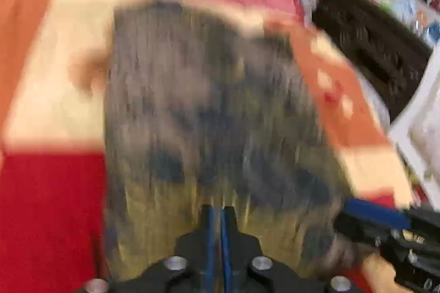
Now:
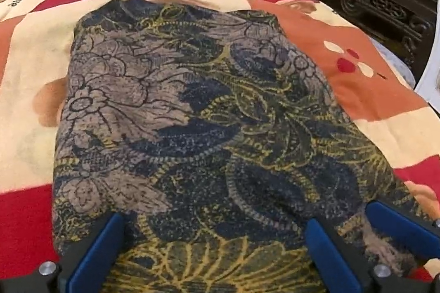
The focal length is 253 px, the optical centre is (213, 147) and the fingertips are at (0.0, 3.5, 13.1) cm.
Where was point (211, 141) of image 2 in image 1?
[221, 136]
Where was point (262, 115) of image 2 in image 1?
[262, 124]
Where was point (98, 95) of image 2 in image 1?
[136, 83]
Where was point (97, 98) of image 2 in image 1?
[136, 85]
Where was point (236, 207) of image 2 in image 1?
[237, 187]
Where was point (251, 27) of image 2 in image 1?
[265, 50]
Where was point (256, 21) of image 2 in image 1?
[266, 44]
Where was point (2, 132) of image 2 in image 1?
[35, 89]
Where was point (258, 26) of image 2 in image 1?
[268, 49]
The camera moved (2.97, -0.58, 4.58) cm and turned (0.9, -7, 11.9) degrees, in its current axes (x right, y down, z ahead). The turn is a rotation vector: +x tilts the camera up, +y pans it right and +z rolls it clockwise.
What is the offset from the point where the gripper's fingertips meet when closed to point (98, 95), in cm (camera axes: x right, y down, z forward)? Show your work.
Same point in image 1: (136, 83)
Lens distortion: too large to triangulate
Estimated depth ~ 14.7 cm
Right of the camera ~ -7.3 cm
Down from the camera ~ -3.3 cm
From the fingertips = (right, down, depth) - fingertips = (-7.3, -3.3, 14.7) - (0.0, 3.5, 13.1) = (-7.3, -6.8, 1.6) cm
Would closing now pinch that exact spot? no
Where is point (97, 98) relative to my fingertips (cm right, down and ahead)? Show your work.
Same point in image 1: (136, 85)
Lens distortion: too large to triangulate
Estimated depth ~ 14.6 cm
Right of the camera ~ -7.3 cm
Down from the camera ~ -3.1 cm
From the fingertips = (right, down, depth) - fingertips = (-7.3, -3.1, 14.6) - (0.0, 3.5, 13.1) = (-7.3, -6.6, 1.5) cm
Would closing now pinch that exact spot? no
